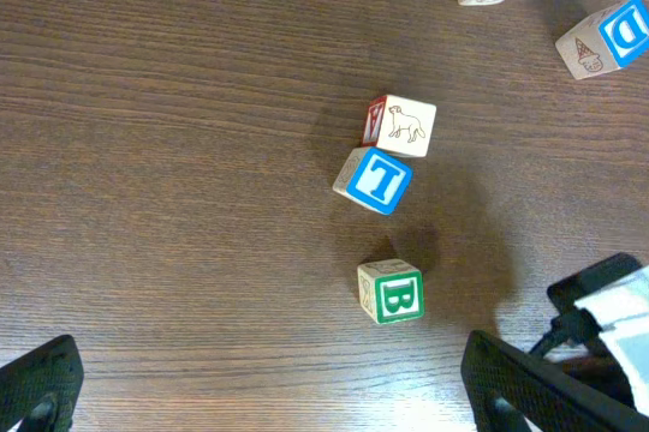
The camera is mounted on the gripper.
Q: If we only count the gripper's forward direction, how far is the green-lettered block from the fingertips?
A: 12.2 cm
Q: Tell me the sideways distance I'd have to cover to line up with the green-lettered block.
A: right: 6.8 cm
